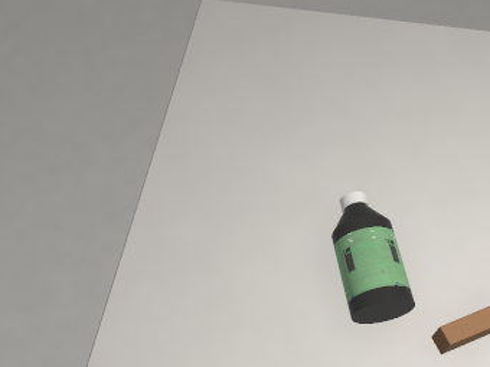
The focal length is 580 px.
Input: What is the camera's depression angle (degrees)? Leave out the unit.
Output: 57
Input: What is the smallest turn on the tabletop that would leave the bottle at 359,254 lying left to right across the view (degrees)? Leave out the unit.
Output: 82
